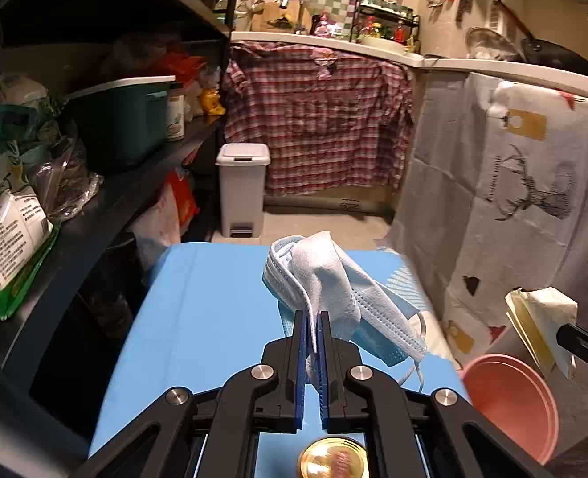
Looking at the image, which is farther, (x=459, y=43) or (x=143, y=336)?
(x=459, y=43)

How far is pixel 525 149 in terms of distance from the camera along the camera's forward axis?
41.2 cm

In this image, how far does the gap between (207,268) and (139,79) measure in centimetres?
35.7

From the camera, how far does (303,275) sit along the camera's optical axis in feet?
0.470

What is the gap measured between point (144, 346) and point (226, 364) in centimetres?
11.9

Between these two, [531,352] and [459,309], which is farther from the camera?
[459,309]

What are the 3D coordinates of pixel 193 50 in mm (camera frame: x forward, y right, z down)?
(870, -420, -768)

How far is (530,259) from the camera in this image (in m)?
0.437

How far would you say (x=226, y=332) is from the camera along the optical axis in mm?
354

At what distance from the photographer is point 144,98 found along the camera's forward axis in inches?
15.45

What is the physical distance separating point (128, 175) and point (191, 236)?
0.525 m

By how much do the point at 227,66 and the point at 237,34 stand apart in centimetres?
15.2

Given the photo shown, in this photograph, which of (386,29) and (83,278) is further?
(386,29)

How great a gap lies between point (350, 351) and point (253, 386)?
3.7 centimetres

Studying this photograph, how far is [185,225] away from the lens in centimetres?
86.0

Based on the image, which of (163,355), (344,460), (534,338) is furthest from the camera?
(163,355)

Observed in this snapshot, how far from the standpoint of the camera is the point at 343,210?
4.591 feet

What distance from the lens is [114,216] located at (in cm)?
31.9

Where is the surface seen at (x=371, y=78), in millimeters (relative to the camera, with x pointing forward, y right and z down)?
(980, 314, -681)

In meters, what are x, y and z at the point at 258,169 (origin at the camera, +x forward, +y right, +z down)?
(0.963, -0.131, -0.251)

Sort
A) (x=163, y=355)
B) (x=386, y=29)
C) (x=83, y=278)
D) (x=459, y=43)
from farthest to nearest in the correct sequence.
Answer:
(x=386, y=29) > (x=459, y=43) > (x=163, y=355) > (x=83, y=278)

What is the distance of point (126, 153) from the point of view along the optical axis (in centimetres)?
40.6

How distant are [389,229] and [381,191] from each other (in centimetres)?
19.7
